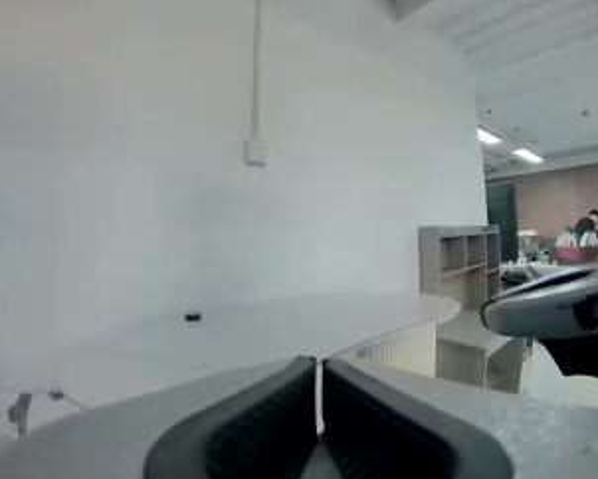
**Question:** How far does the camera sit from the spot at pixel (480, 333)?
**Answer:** 1.50 m

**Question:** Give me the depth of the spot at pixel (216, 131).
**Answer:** 1.05 m

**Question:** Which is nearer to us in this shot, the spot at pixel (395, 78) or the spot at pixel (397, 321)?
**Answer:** the spot at pixel (397, 321)

